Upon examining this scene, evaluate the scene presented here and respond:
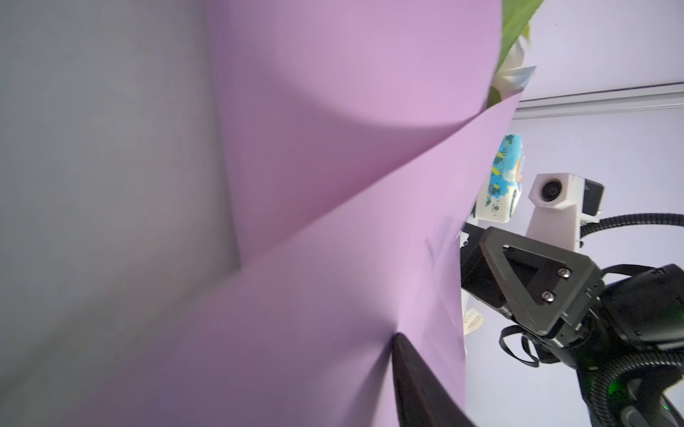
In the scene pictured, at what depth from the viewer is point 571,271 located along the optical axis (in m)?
0.180

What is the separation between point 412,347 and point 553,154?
0.616 m

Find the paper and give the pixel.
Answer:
(333,259)

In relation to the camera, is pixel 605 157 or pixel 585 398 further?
pixel 605 157

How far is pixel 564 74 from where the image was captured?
1.205 ft

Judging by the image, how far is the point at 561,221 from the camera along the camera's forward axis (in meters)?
0.220

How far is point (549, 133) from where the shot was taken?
0.502m

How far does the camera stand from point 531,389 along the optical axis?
1.836ft

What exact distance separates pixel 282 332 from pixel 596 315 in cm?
30.3

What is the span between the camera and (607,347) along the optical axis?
0.734 ft

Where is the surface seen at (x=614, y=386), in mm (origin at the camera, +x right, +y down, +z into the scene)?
(255, 151, 221)

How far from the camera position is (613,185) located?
0.454 m

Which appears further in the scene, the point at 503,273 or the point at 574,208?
the point at 574,208

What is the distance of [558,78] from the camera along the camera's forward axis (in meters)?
0.383

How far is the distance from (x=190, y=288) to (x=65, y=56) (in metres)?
0.055

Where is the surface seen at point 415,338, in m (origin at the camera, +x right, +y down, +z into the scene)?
(0.039, 0.059, 0.119)

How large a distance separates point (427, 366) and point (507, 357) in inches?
27.50

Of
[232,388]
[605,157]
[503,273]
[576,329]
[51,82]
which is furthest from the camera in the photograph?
[605,157]
